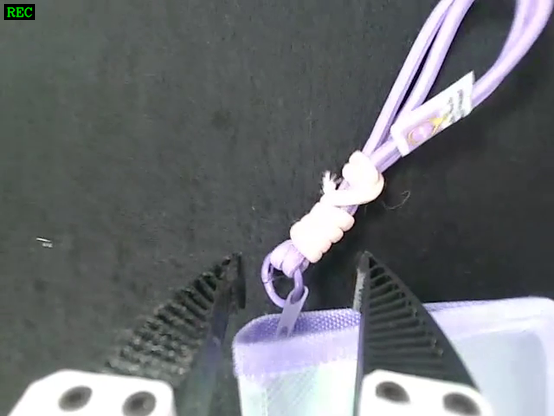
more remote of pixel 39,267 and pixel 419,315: pixel 39,267
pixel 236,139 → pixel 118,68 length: 6.2cm
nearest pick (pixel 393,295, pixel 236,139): pixel 393,295
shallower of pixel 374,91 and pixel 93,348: pixel 374,91
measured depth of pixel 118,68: 17.5cm
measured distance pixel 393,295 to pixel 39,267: 17.0cm
